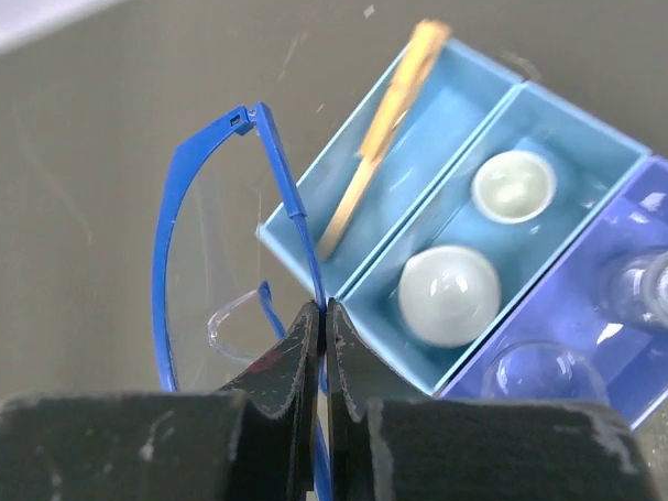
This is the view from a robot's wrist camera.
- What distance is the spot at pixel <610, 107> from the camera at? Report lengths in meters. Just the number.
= 0.28
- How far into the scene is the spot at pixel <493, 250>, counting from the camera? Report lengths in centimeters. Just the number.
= 30
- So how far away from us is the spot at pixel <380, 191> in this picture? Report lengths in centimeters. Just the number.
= 34
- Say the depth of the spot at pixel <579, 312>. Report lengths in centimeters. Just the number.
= 27
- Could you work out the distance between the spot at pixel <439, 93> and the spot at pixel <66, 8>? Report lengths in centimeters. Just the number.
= 49
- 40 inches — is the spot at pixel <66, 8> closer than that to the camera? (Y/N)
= Y.
